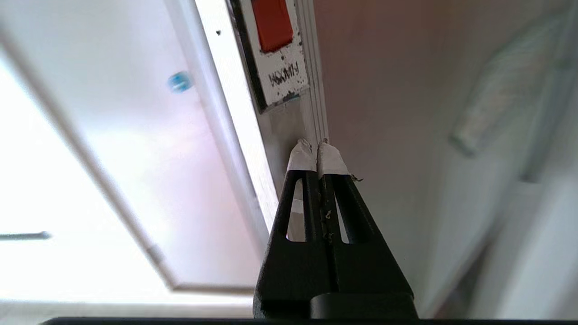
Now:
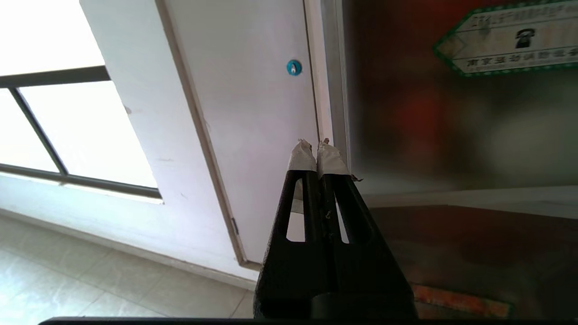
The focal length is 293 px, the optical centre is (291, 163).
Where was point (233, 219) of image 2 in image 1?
[152, 247]
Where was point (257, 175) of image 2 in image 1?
[166, 201]
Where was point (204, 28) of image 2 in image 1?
[53, 44]
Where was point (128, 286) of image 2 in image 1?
out of view
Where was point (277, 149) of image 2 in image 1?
[182, 172]
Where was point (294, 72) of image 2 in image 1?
[178, 88]
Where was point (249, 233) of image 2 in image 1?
[173, 259]
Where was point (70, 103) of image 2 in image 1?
out of view
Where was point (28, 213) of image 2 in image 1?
out of view
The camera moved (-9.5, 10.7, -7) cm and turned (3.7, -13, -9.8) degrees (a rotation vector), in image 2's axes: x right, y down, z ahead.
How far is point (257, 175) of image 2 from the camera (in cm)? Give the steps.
Match in image 1: (166, 201)
Lens distortion: small
Without the rotation = (166, 201) rotated by (-3.7, 13, 9.8) degrees = (232, 202)
Parallax in y = 202 - 175 = 27 px
Pixels from centre = 202 - 163 = 39 px
Depth = (focal length * move down - pixels from centre * move ahead) / parallax = (293 * 10.7 - 39 * (-7)) / 27 = (3135.1 - (-273)) / 27 = 3408.1 / 27 = 126.2 cm
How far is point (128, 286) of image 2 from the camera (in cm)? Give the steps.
Match in image 1: out of view, so can't triangulate
Estimated depth ≈ 182.0 cm
